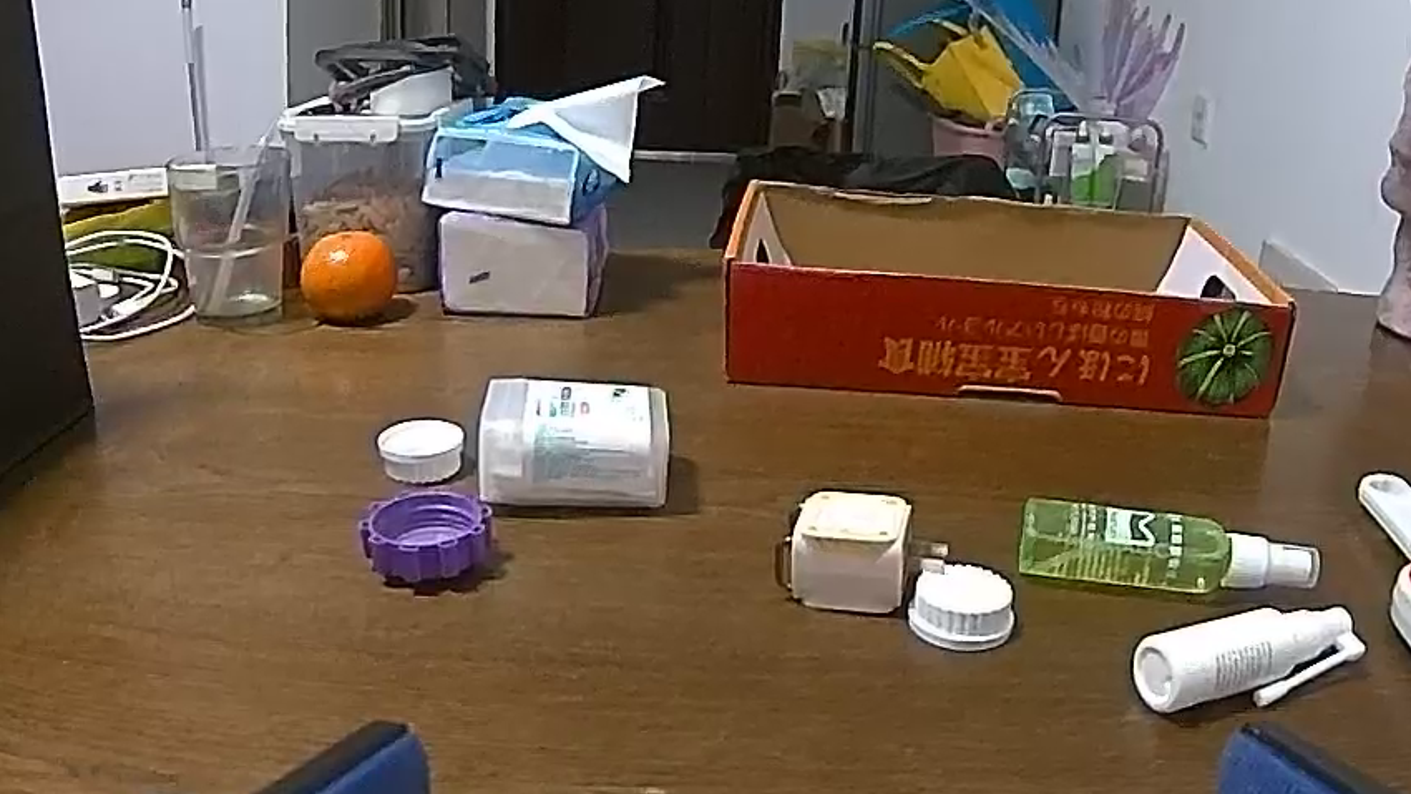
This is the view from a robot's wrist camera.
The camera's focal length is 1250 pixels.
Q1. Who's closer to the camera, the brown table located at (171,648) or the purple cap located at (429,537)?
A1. brown table

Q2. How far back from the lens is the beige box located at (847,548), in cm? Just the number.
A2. 47.1

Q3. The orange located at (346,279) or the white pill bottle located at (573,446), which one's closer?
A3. white pill bottle

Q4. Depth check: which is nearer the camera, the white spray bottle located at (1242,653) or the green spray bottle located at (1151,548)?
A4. white spray bottle

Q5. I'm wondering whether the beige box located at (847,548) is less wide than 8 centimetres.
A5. Yes.

